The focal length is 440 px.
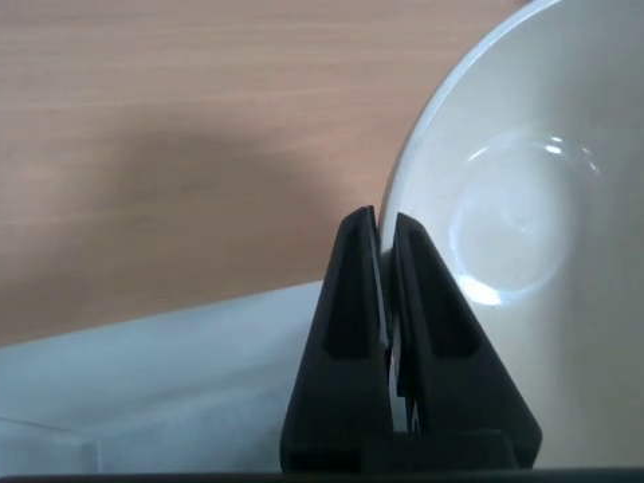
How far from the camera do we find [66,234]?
0.867ft

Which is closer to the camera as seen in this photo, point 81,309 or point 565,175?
point 565,175

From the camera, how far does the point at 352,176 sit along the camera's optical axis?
0.31 m

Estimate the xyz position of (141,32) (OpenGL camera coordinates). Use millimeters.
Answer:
(-134, 155, -335)

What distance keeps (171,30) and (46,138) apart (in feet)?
0.41

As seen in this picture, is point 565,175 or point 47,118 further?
point 47,118

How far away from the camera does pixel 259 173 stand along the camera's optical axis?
30.2 centimetres

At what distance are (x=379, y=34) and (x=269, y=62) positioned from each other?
0.338ft

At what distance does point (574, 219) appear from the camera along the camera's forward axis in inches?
6.47

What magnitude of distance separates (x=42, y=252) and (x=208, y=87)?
15.6 centimetres

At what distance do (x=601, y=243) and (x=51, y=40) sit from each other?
363 millimetres

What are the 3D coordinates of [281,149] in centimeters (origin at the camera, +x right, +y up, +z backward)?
(-2.8, 6.5, -31.2)

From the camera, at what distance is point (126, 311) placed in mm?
253

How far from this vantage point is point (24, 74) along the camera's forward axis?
30.2cm

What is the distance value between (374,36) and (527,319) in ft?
0.96

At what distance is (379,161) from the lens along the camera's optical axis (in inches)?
12.50

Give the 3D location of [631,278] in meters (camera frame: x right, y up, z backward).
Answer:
(0.120, -0.014, -0.161)

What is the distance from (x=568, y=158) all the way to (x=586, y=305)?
0.189ft

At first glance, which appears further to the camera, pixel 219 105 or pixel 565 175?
pixel 219 105

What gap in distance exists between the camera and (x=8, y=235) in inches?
10.17

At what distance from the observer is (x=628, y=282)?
0.530 ft
